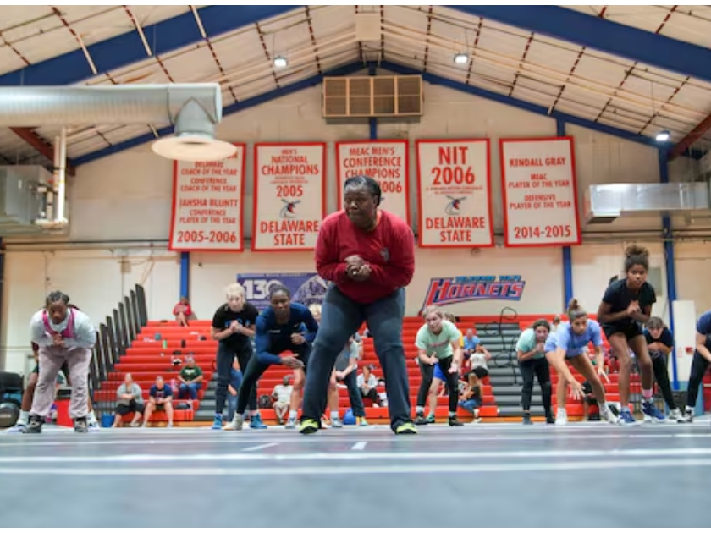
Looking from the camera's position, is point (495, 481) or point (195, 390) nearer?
point (495, 481)

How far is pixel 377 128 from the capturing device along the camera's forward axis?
22024 mm

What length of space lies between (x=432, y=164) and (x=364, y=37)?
369cm

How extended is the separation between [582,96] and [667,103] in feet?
6.84

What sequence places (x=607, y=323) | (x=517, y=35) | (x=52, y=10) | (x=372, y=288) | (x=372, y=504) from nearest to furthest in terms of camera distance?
(x=372, y=504)
(x=372, y=288)
(x=607, y=323)
(x=52, y=10)
(x=517, y=35)

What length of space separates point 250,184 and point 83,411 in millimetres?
14732

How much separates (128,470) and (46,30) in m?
14.1

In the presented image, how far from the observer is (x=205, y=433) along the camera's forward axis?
598 cm

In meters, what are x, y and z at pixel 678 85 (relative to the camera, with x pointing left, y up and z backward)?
(-7.06, 3.97, -17.56)

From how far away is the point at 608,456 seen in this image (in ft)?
7.67

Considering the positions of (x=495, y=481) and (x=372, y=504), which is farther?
(x=495, y=481)

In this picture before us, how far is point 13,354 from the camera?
857 inches

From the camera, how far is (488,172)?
20630mm

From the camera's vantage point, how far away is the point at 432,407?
10960 millimetres

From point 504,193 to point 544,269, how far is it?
2484 mm

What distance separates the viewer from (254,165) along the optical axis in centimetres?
2127

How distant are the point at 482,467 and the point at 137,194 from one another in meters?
21.4

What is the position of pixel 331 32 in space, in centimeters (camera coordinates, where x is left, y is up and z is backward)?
(58, 561, -1939)

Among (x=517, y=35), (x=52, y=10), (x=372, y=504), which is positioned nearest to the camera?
(x=372, y=504)

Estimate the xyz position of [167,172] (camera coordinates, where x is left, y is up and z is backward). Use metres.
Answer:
(5.15, 2.58, -22.20)

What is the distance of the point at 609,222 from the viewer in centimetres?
2045

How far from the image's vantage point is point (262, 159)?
2123cm

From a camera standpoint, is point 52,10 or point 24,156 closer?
point 52,10
